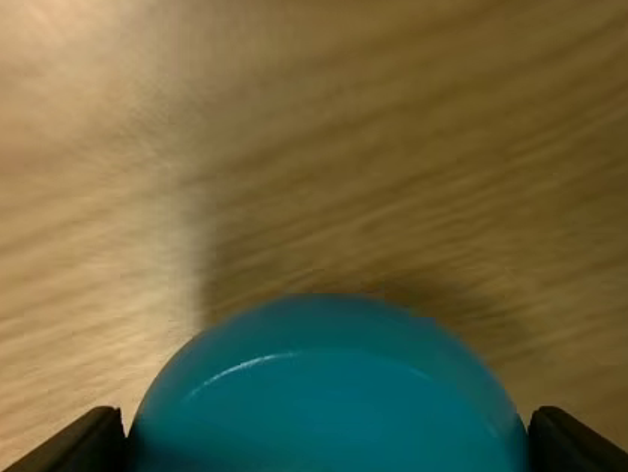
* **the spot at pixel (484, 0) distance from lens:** 10 cm
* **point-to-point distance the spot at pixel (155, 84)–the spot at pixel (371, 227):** 5 cm
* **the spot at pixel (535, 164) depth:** 11 cm
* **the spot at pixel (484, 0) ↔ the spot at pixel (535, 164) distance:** 3 cm
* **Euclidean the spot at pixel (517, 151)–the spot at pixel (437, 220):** 2 cm
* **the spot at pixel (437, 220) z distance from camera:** 11 cm
